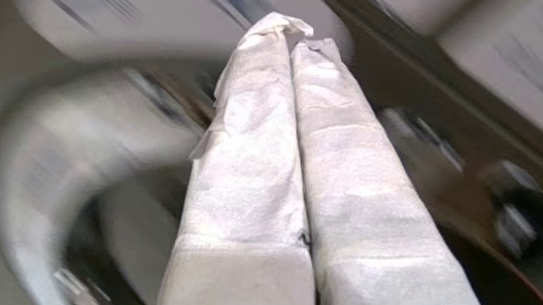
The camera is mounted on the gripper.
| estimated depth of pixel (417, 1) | 297 mm |
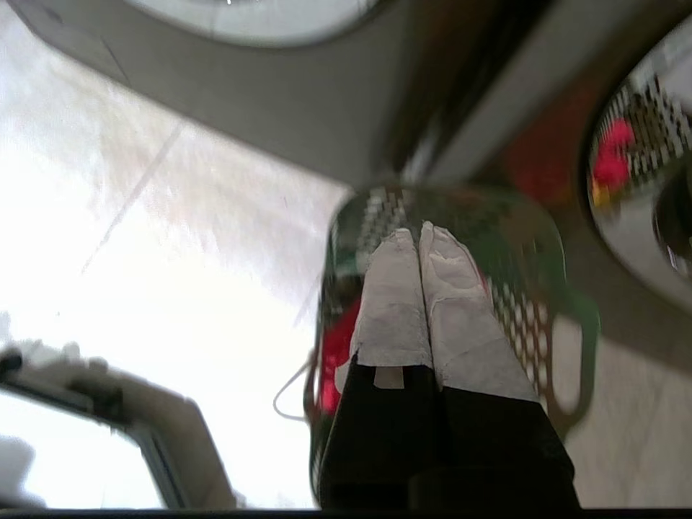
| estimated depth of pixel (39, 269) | 744 mm |
